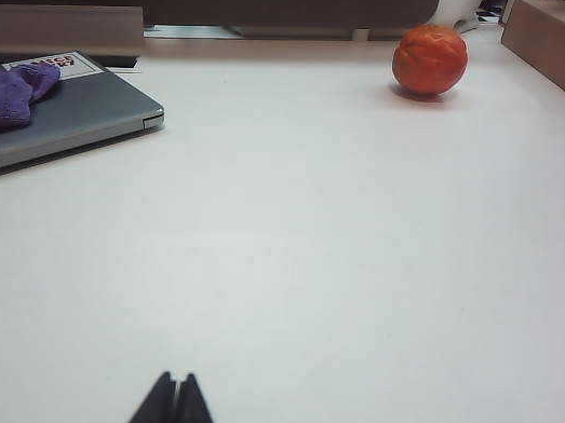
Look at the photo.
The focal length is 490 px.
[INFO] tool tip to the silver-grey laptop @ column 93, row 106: 421 mm
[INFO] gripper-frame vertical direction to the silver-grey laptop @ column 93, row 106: down
